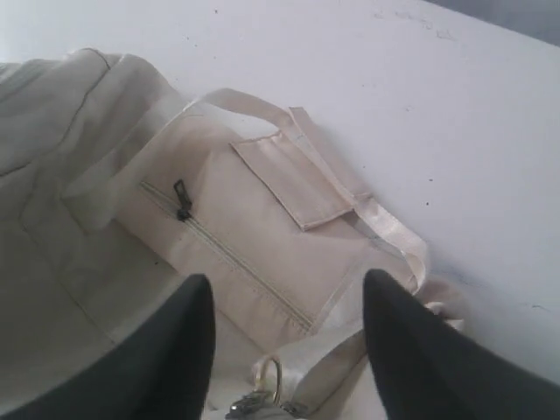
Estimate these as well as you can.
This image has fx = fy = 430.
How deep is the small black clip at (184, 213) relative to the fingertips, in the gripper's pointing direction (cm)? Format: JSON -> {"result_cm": 21.7}
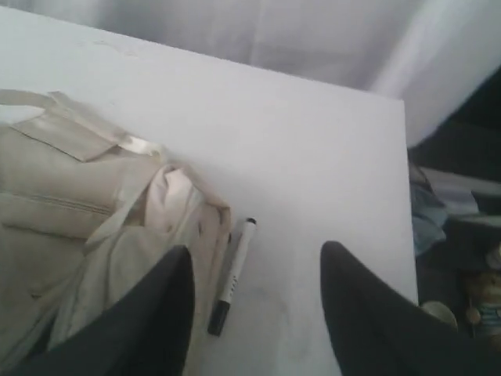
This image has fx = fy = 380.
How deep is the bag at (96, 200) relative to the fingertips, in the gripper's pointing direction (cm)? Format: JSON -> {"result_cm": 29.1}
